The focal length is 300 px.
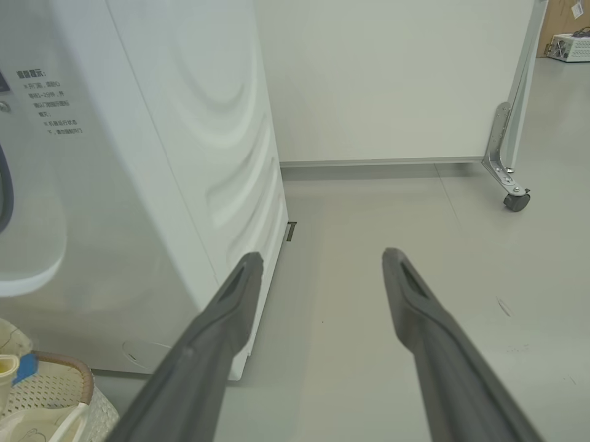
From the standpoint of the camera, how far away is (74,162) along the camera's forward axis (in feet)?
0.822

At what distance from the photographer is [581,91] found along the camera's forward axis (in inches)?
57.17

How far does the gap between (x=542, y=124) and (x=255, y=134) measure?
4.205 feet

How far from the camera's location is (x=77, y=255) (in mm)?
327

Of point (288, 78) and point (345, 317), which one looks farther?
point (288, 78)

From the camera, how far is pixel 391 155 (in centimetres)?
88.8

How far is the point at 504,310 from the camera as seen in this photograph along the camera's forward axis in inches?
20.85

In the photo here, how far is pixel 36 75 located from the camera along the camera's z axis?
21.1cm

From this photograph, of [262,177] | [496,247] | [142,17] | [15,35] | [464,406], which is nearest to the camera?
[464,406]

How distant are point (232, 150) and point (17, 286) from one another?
1.041ft

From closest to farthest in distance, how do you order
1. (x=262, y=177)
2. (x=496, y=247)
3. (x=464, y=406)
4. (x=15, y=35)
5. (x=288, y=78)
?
(x=464, y=406) < (x=15, y=35) < (x=262, y=177) < (x=496, y=247) < (x=288, y=78)

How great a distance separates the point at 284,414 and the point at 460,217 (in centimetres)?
61.6

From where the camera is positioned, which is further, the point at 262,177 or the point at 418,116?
the point at 418,116

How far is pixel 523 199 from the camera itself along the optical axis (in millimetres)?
728

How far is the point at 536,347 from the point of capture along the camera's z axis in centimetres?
46.5

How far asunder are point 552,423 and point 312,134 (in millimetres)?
789

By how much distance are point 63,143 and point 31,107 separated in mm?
30

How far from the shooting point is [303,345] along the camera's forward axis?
21.09 inches

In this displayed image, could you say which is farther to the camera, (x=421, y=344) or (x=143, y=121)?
(x=143, y=121)

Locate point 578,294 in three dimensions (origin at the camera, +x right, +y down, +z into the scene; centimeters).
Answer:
(54.3, 14.3, 52.7)

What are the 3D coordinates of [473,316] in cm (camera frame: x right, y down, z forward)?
(32.7, 17.6, 53.1)

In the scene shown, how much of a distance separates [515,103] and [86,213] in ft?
3.154

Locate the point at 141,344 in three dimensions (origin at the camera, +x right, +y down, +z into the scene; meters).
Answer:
(-0.208, 0.169, 0.434)
